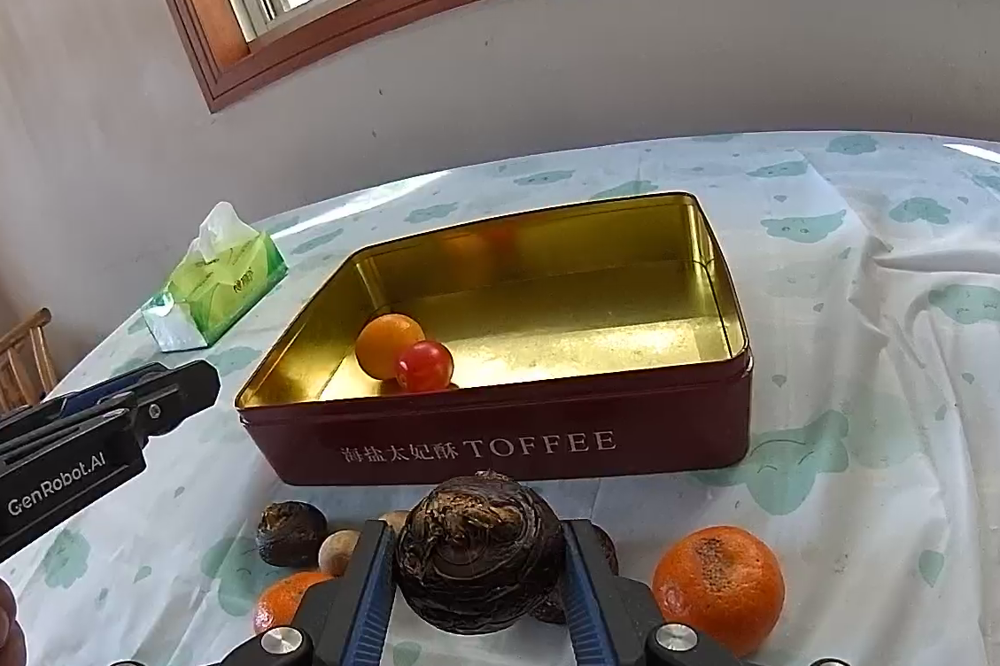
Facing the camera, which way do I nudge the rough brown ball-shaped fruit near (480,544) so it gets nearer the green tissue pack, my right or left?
right
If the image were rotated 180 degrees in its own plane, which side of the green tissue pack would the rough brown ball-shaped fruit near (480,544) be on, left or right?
left
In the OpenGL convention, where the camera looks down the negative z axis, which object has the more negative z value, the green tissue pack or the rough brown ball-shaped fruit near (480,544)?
the green tissue pack
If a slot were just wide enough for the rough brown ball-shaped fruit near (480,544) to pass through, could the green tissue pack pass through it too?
no
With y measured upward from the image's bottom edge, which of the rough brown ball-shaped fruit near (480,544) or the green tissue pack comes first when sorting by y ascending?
the rough brown ball-shaped fruit
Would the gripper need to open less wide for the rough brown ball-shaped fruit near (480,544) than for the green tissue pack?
yes
